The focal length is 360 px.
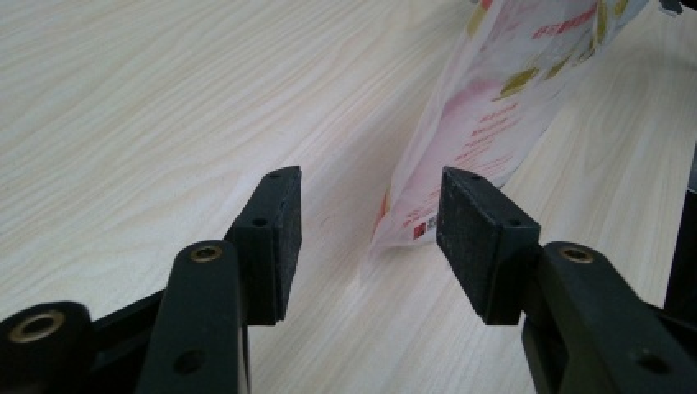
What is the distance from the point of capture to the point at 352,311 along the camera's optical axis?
0.578 feet

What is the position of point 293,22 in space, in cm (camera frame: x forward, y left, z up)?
(29.2, 4.5, 14.4)

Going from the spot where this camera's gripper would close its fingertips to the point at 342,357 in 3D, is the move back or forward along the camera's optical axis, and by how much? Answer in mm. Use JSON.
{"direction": "forward", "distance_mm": 53}

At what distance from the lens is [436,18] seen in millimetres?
325

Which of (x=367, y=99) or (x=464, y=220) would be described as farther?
(x=367, y=99)

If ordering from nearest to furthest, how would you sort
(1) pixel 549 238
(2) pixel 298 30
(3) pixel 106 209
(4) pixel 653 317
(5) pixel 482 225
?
(4) pixel 653 317 < (5) pixel 482 225 < (3) pixel 106 209 < (1) pixel 549 238 < (2) pixel 298 30

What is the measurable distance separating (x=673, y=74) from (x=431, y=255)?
326 millimetres

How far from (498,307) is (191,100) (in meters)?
0.222

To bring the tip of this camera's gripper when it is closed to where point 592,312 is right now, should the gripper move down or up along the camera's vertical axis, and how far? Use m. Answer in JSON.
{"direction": "down", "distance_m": 0.017}

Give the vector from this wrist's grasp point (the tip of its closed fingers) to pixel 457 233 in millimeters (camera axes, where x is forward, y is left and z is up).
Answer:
(-12, -21, -8)

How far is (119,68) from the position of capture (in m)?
0.240

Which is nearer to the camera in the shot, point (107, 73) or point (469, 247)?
point (469, 247)

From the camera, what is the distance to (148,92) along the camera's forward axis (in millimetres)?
232

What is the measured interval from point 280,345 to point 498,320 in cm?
10.9

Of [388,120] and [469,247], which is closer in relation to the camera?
[469,247]

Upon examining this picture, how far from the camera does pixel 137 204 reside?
19.0 centimetres

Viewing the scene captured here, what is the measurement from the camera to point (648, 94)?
1.018 feet

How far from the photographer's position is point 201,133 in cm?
22.0

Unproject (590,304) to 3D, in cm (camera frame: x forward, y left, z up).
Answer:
(6.0, -4.1, -1.8)

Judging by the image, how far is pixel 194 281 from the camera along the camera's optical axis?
0.066 meters

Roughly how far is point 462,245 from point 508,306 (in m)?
0.019

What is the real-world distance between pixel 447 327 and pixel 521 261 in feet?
0.363

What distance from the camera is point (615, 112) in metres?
0.290

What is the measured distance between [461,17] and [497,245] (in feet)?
1.045

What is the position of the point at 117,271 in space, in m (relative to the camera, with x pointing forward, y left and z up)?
(0.171, 0.111, -0.036)

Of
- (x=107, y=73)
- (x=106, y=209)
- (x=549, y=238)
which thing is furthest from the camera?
(x=107, y=73)

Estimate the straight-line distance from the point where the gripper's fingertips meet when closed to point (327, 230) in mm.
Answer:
90
